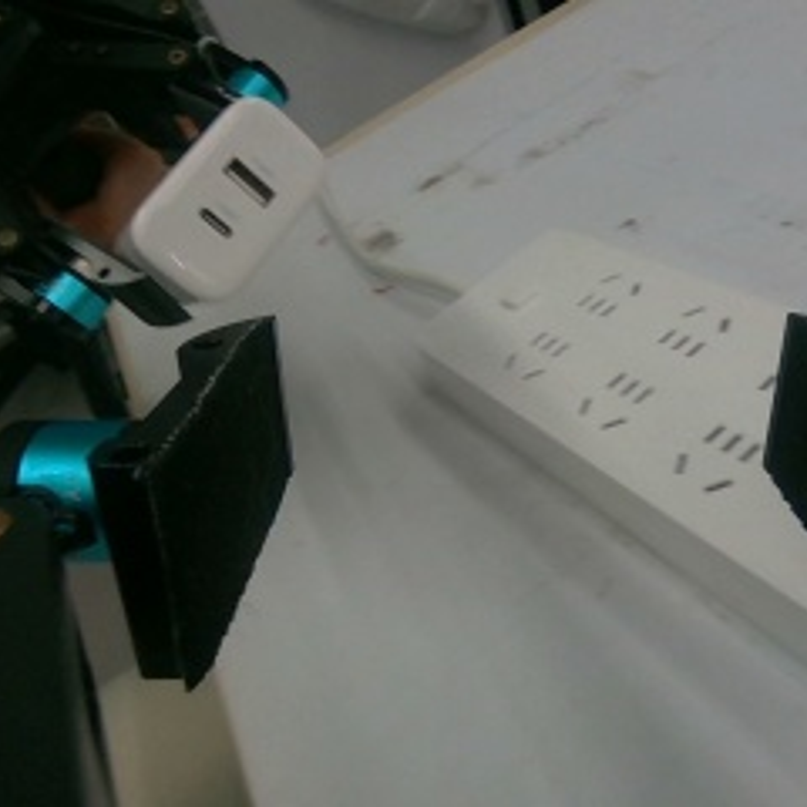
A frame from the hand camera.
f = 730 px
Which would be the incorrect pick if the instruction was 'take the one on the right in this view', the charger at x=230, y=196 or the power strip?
the charger
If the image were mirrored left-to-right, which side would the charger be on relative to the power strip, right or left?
right
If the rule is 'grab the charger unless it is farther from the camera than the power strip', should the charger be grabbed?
yes
